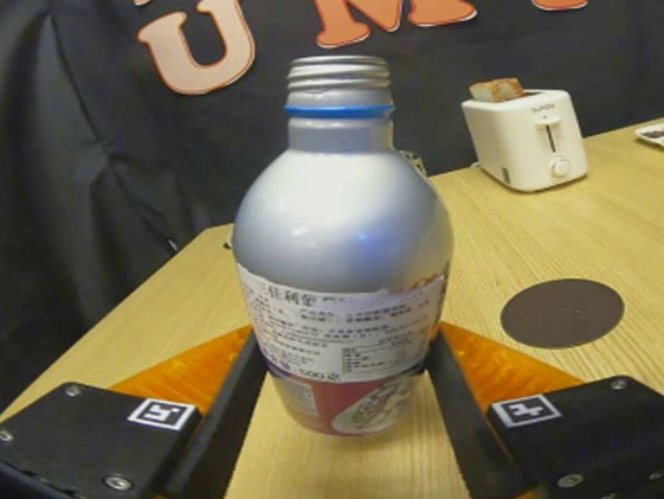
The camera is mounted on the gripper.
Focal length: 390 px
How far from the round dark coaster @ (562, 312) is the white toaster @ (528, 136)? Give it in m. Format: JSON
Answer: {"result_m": 0.292}
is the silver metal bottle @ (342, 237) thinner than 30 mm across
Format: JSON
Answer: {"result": false}
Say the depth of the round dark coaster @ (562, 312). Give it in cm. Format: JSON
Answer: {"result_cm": 23.4}
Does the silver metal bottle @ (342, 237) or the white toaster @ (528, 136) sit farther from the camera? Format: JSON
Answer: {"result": "white toaster"}
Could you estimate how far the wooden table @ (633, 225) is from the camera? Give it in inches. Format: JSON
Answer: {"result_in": 11.6}
